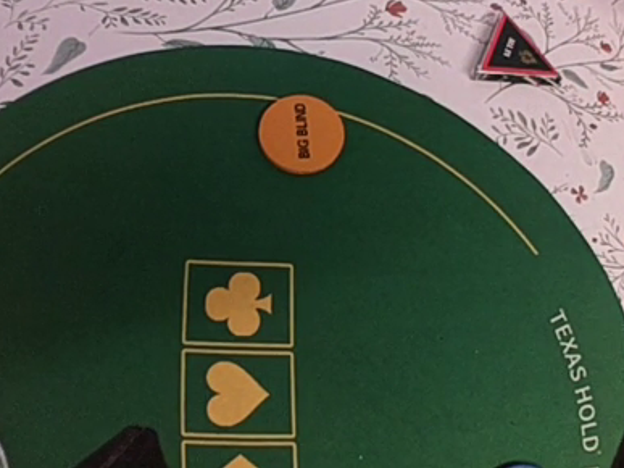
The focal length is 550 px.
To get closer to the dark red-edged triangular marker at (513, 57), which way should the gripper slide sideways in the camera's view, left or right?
right
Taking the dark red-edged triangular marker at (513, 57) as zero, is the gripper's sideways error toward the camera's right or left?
left
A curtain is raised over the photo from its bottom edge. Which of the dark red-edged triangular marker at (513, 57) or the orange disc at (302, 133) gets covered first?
the orange disc
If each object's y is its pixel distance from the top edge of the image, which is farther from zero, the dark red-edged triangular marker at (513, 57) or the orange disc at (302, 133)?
the orange disc
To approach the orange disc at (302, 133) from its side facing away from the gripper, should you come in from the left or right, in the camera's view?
left
